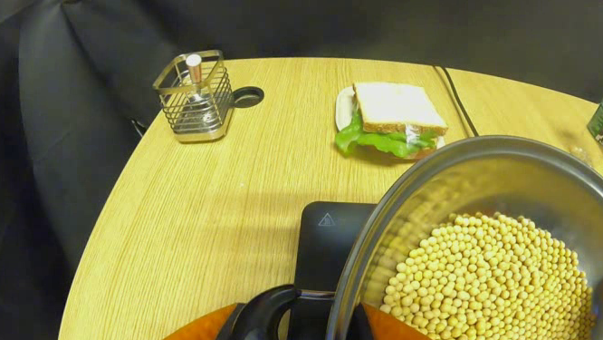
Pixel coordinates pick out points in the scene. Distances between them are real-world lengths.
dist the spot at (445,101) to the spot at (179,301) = 53 centimeters.
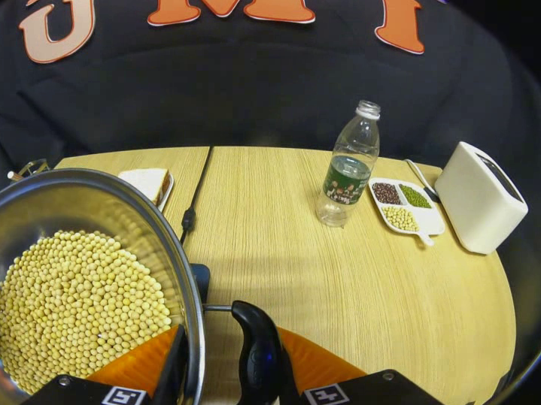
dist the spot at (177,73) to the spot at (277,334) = 49 centimeters.
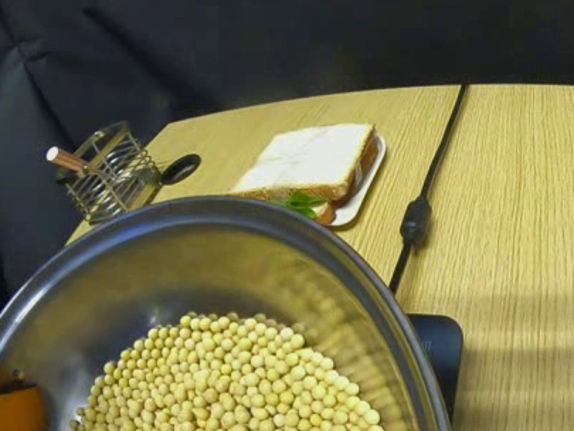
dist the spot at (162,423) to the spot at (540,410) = 18 centimeters.
